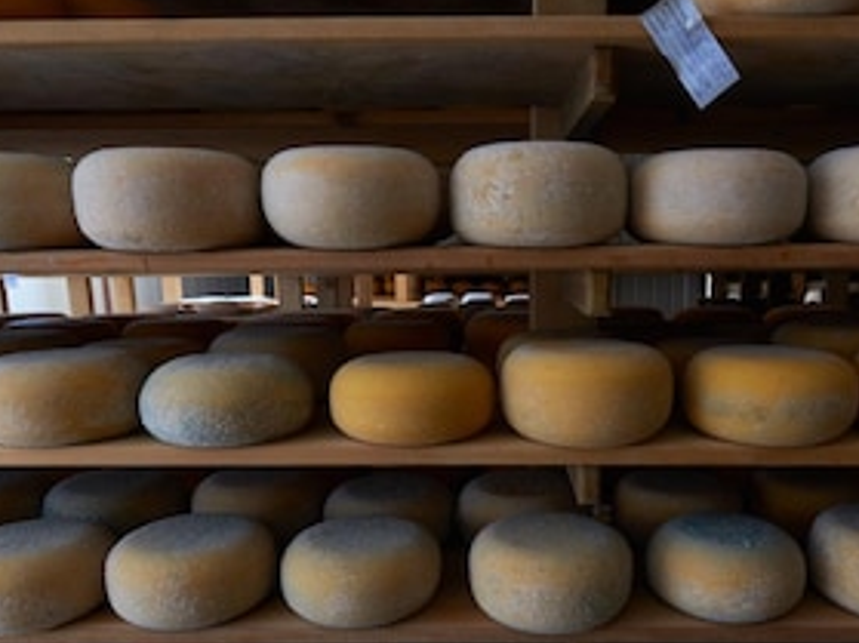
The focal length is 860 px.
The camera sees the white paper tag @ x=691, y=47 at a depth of 102.6 cm.
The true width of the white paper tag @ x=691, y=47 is 6.4 cm.
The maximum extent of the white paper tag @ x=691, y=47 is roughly 13.0 cm.
